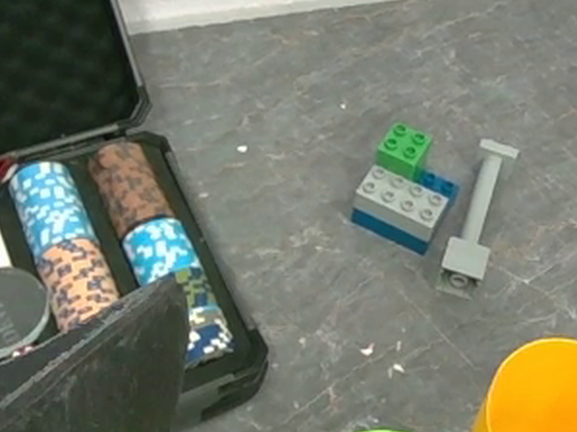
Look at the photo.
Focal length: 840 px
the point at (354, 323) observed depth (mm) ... 605
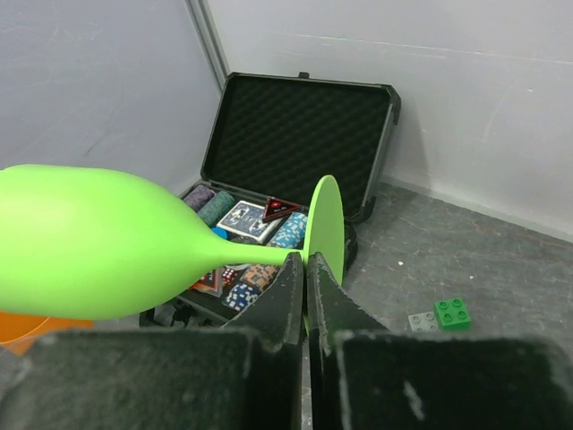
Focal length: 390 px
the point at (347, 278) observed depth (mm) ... 562
